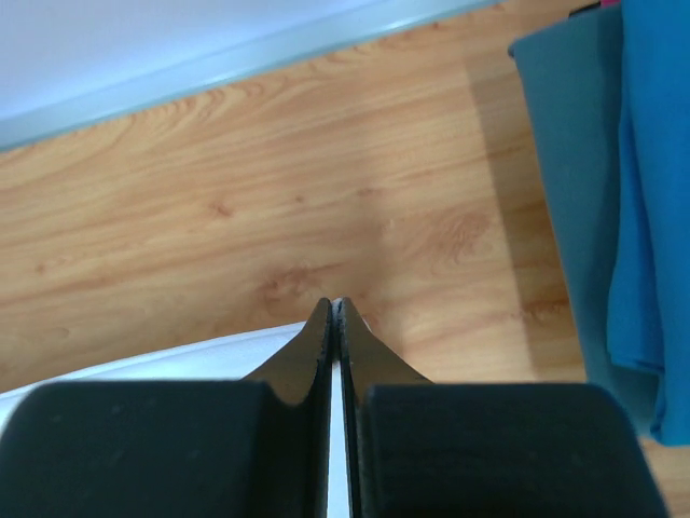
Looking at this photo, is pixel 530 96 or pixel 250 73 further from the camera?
pixel 250 73

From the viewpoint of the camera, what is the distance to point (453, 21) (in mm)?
275

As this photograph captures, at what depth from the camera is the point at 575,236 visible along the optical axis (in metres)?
0.187

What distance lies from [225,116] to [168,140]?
1.83 inches

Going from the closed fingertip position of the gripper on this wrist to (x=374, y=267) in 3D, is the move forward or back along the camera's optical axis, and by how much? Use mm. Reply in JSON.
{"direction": "forward", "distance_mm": 121}

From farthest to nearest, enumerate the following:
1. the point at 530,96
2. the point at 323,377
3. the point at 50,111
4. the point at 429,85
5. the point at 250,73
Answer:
the point at 50,111 → the point at 250,73 → the point at 429,85 → the point at 530,96 → the point at 323,377

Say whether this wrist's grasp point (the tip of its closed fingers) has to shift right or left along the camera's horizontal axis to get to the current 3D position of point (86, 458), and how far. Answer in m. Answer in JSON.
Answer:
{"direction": "left", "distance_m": 0.018}

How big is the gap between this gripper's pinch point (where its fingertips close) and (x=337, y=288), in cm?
12.4

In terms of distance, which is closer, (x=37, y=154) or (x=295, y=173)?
(x=295, y=173)

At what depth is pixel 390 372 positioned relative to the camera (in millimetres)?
85

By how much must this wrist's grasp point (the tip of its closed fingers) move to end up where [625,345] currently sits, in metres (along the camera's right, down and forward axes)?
(0.112, 0.014, 0.011)

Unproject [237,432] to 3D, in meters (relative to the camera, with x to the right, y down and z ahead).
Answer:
(-0.008, 0.013, 0.032)

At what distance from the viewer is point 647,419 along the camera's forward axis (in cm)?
17.2

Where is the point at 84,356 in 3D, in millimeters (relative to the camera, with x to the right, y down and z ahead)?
(-184, 72, 298)

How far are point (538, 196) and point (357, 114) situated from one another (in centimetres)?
12.8

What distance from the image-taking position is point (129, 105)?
313 millimetres

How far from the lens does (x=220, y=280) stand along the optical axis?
0.286 m

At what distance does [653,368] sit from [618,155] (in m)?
0.088

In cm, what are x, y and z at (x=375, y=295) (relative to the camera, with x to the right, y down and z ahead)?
(2.3, 2.4, 26.9)

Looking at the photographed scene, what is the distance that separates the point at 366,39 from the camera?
0.941ft

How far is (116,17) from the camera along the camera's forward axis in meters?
0.258

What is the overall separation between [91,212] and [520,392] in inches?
13.43

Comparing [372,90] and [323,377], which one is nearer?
[323,377]

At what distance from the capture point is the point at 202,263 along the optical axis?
29.0 cm

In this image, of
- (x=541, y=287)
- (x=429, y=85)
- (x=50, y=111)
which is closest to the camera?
(x=541, y=287)

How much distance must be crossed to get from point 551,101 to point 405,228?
0.357 ft

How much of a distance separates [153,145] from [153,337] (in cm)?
13.8
